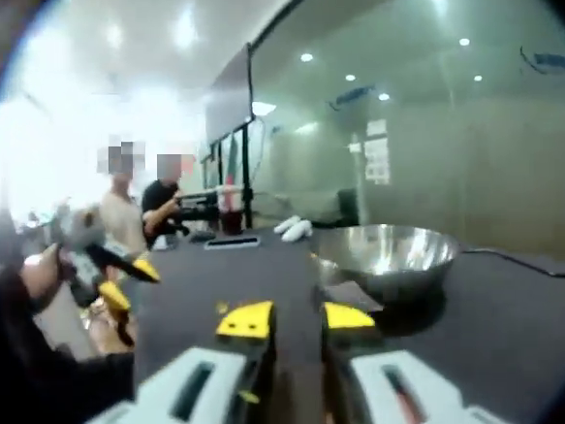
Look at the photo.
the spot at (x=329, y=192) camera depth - 89.2 centimeters
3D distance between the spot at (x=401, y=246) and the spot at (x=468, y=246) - 28.8 centimeters
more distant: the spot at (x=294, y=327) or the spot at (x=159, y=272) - the spot at (x=159, y=272)
